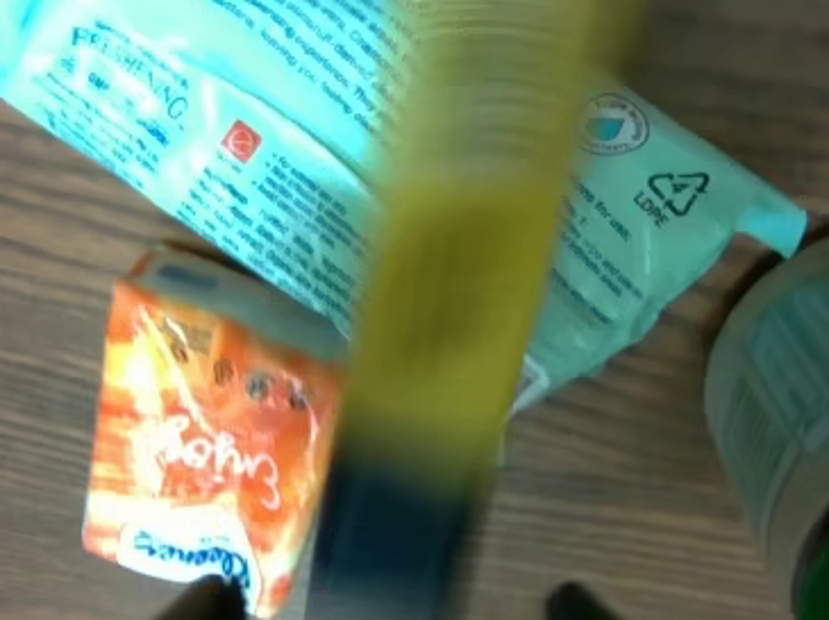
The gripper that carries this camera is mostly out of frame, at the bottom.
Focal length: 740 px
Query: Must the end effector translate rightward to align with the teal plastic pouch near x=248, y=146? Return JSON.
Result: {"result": false}
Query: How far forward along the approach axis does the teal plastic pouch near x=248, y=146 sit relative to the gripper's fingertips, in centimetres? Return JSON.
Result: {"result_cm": 5}
